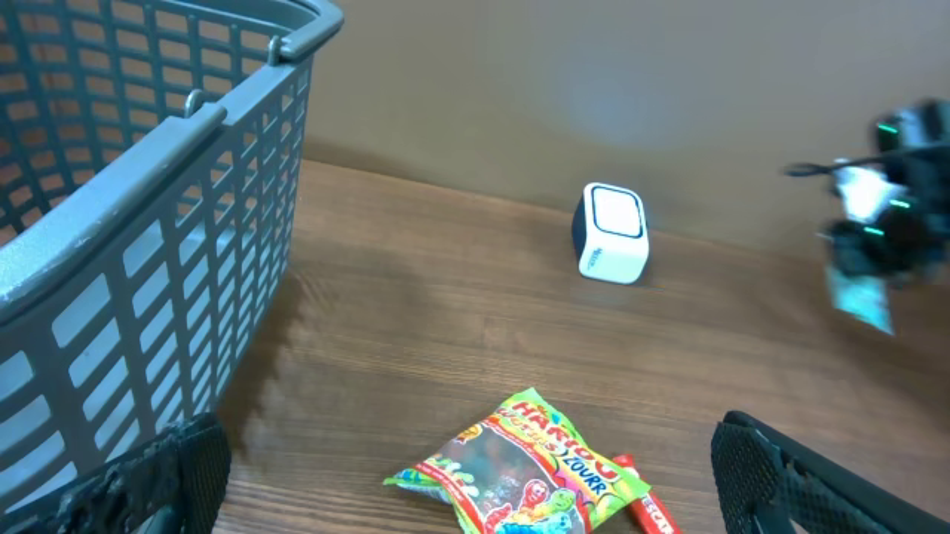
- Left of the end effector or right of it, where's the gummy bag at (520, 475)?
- right
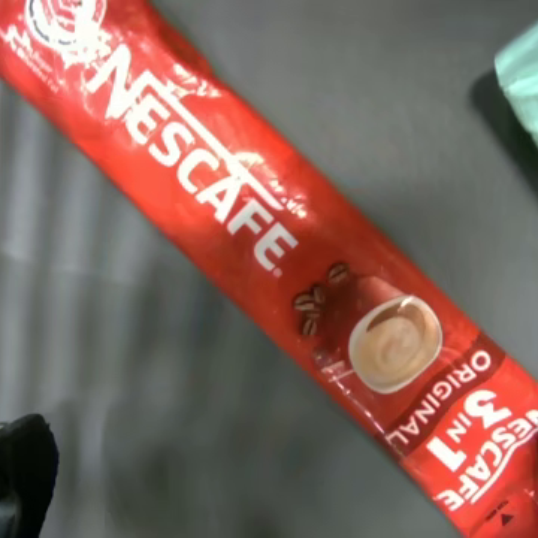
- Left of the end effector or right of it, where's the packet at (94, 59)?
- left
